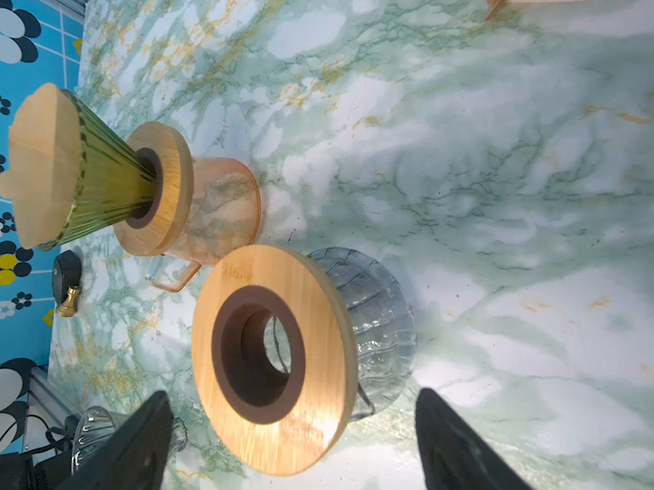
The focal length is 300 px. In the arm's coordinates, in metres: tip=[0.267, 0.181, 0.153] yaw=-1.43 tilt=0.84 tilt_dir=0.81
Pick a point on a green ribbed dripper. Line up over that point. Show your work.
Green ribbed dripper: pixel (109, 188)
Spot straight below the gripper: (338, 377)
Gap right in the image: about -0.139 m
Gap up in the image: about 0.091 m
Image right, in the arm's axes = (cos(yaw), sin(yaw)) = (cos(-1.43), sin(-1.43)) = (0.140, -0.990)
Image up, in the arm's axes = (-sin(yaw), cos(yaw)) = (0.990, 0.140)
Move = gap right * image right + gap up * image up = -0.139 * (0.140, -0.990) + 0.091 * (0.990, 0.140) = (0.071, 0.150) m
Goal = tip + move = (0.267, 0.181) + (0.071, 0.150) = (0.338, 0.331) m
Length of the move = sqrt(0.071^2 + 0.150^2) = 0.166 m
Lined up before moving (within 0.02 m)? 0.166 >= 0.02, so no
